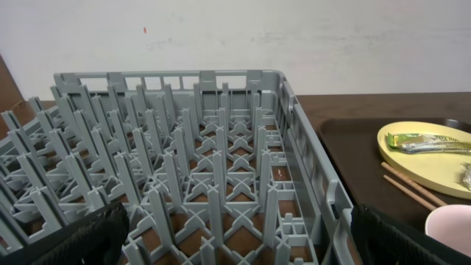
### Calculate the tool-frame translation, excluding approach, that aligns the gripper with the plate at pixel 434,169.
Shift 29.7 centimeters to the right and 13.4 centimeters down.

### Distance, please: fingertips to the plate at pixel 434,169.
The gap is 39.6 centimeters.

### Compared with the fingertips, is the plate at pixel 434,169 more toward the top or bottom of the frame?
The plate at pixel 434,169 is nearer the top of the frame than the fingertips.

